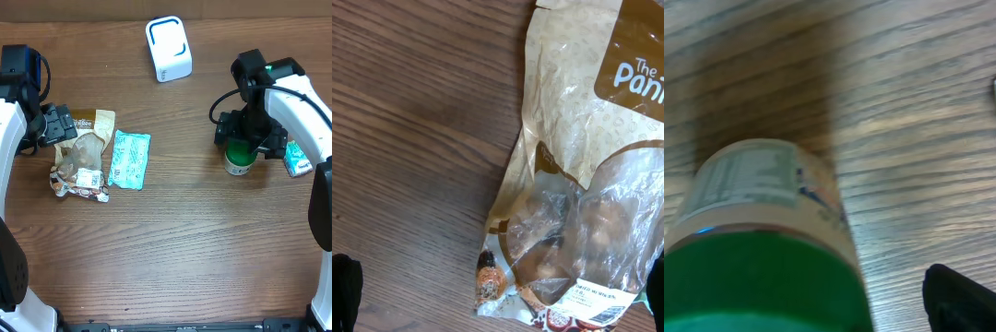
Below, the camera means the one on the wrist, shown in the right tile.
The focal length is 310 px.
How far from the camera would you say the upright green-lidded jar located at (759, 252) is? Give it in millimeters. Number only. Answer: 70
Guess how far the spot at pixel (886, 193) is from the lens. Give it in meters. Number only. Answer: 0.151
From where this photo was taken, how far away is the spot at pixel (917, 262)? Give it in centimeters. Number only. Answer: 17.5
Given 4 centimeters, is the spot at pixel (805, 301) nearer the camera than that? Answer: no
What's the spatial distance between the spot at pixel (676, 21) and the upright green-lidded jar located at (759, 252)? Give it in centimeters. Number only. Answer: 8.8
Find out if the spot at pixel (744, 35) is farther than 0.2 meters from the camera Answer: no
